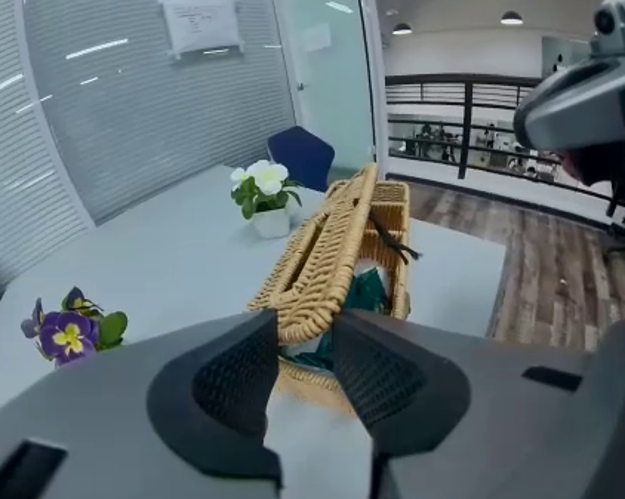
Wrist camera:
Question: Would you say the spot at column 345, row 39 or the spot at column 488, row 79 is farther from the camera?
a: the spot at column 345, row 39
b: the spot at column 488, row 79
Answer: a

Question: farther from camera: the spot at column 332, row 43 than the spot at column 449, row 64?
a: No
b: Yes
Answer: a

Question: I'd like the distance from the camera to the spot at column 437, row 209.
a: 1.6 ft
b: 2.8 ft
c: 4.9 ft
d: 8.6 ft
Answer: c

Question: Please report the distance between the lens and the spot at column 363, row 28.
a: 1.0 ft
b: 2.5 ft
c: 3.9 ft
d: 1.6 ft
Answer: c

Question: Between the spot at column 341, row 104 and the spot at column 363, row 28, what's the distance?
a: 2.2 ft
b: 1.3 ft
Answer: a

